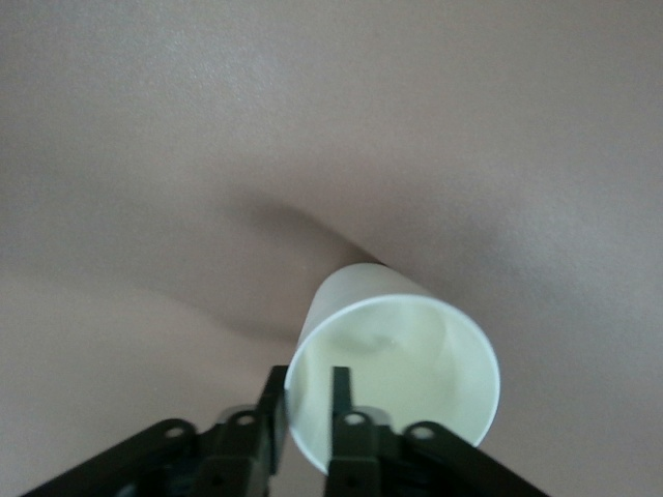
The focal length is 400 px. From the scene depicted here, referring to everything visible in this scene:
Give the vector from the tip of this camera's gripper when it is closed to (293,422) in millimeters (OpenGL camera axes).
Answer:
(-4, 1, 20)

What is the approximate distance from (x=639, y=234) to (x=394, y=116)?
15.2 centimetres

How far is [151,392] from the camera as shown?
0.23m

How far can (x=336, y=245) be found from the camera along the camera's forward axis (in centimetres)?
21.2

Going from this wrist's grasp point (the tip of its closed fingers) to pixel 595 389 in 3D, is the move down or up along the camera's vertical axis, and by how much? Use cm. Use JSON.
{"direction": "down", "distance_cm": 2.3}

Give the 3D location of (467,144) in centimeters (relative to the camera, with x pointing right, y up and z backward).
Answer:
(6.7, 5.5, -20.1)

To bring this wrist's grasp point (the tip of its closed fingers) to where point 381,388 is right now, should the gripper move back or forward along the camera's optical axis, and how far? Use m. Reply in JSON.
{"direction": "forward", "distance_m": 0.034}

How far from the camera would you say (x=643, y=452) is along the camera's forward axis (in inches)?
10.32

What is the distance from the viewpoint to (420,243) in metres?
0.21

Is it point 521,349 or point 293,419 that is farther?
point 521,349

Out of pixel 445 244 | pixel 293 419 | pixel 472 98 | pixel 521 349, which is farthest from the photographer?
pixel 521 349

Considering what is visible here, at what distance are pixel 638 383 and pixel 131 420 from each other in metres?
0.31

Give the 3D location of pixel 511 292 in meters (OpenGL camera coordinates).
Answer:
(0.099, -0.022, -0.225)

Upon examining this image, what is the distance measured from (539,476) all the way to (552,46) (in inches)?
10.22

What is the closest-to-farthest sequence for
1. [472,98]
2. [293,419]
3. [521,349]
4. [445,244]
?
1. [293,419]
2. [472,98]
3. [445,244]
4. [521,349]

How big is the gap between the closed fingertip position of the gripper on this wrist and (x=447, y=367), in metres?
0.06

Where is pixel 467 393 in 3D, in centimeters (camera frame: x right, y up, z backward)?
(5.3, -5.6, -15.9)

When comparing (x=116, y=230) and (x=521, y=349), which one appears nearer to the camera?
(x=116, y=230)

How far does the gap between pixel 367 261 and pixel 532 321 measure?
10.5cm

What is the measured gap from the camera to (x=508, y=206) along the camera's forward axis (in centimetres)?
21.1

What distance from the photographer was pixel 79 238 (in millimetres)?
204

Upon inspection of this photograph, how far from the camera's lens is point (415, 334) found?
0.21m

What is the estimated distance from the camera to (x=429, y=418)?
169 millimetres

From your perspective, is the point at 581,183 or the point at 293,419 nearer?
the point at 293,419

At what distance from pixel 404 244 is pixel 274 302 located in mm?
77

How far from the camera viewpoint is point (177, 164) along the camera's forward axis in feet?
0.65

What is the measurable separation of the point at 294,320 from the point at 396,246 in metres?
0.07
